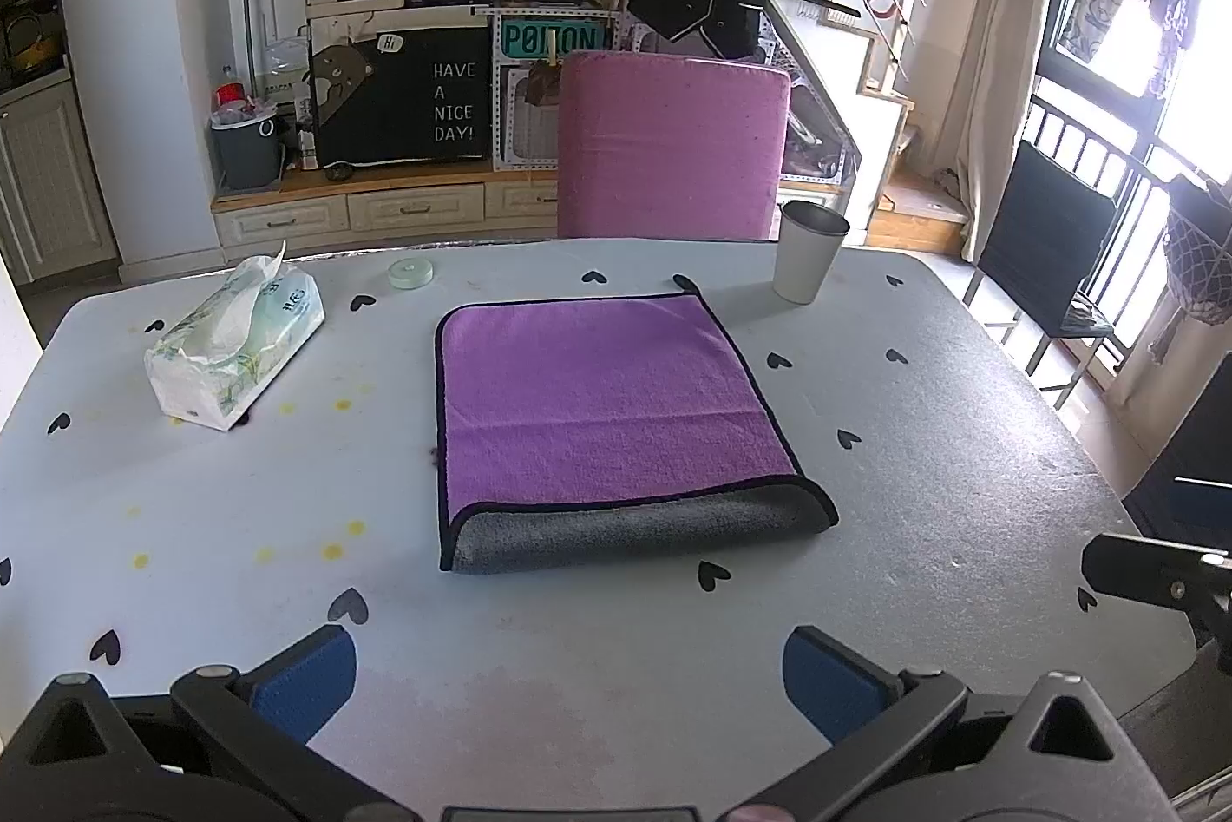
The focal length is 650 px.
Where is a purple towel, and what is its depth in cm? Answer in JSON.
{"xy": [597, 429], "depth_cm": 53.7}
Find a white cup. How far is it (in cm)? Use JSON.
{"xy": [809, 229], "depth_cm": 62.3}
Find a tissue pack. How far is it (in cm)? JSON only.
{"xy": [226, 351], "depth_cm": 49.4}
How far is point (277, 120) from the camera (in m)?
1.901
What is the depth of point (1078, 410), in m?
1.875
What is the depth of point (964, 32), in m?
2.054
